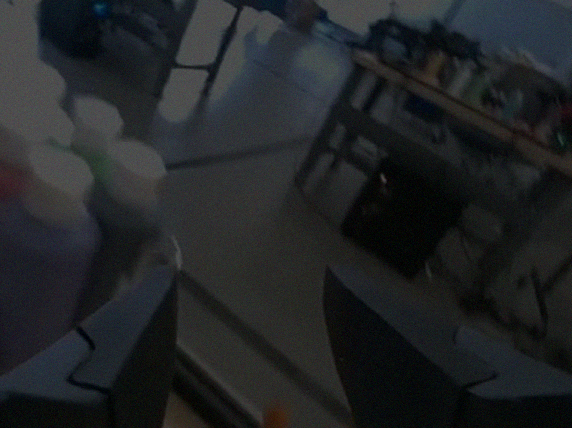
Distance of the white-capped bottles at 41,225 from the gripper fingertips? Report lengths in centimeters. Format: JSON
{"value_cm": 14.7}
